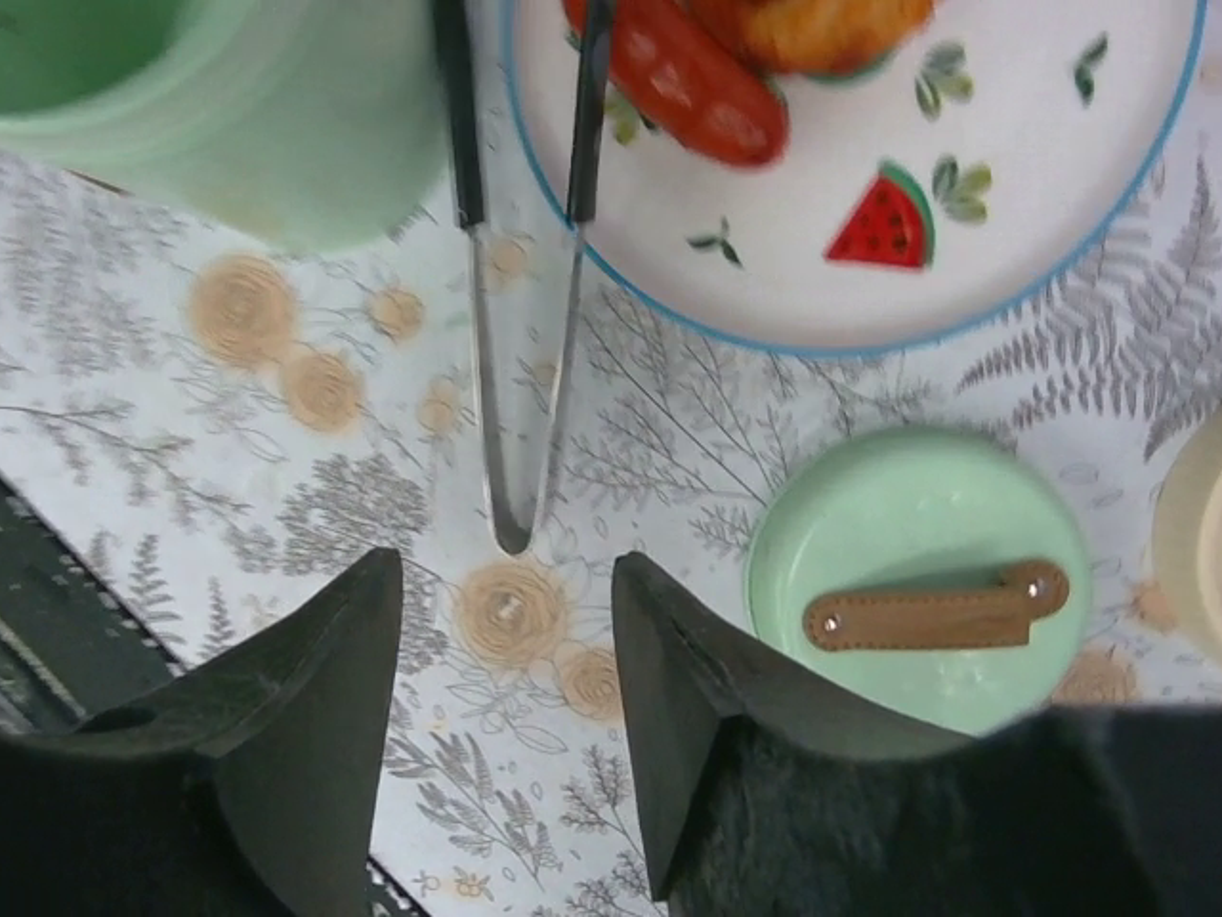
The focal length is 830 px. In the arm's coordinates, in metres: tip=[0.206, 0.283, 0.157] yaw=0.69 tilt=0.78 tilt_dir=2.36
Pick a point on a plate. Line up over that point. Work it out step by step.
Plate: at (982, 142)
Where the gripper would land: (550, 476)
Gap right in the picture ≈ 0.138 m
Gap up in the picture ≈ 0.109 m
Picture right, in the arm's axes = (cos(yaw), sin(yaw)) = (cos(0.69), sin(0.69)) = (0.771, 0.637)
Picture up, in the arm's axes = (-sin(yaw), cos(yaw)) = (-0.637, 0.771)
Move = gap right × picture right + gap up × picture up = 0.138 × (0.771, 0.637) + 0.109 × (-0.637, 0.771) = (0.037, 0.172) m
New position = tip + move = (0.206, 0.283) + (0.037, 0.172) = (0.243, 0.455) m
Distance to move = √(0.037² + 0.172²) = 0.176 m
Lined up before the move (within 0.02 m)? 0.176 ≥ 0.02, so no
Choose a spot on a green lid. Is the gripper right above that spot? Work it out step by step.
Green lid: at (915, 511)
Where the gripper would land: (550, 476)
Gap right in the picture ≈ 0.118 m
Gap up in the picture ≈ -0.008 m
Picture right, in the arm's axes = (cos(yaw), sin(yaw)) = (cos(0.69), sin(0.69)) = (0.771, 0.637)
Picture up, in the arm's axes = (-sin(yaw), cos(yaw)) = (-0.637, 0.771)
Move = gap right × picture right + gap up × picture up = 0.118 × (0.771, 0.637) + (-0.008) × (-0.637, 0.771) = (0.096, 0.069) m
New position = tip + move = (0.206, 0.283) + (0.096, 0.069) = (0.302, 0.352) m
Distance to move = √(0.096² + 0.069²) = 0.118 m
Lined up (within 0.02 m)? 0.118 ≥ 0.02, so no
